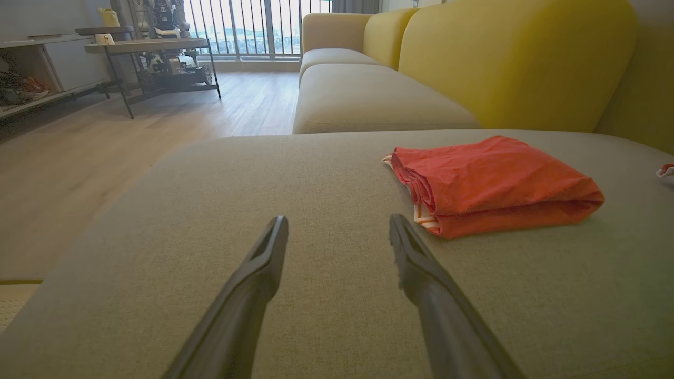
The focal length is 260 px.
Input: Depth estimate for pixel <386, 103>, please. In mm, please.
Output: I'd estimate 794 millimeters.
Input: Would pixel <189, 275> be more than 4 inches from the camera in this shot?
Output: yes
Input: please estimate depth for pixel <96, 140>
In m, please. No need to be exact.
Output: It's 1.40 meters away.
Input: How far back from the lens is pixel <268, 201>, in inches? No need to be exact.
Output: Approximately 12 inches.
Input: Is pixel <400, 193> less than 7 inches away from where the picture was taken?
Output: no
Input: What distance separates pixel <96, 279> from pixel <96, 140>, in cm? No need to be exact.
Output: Best guess: 166 centimeters.
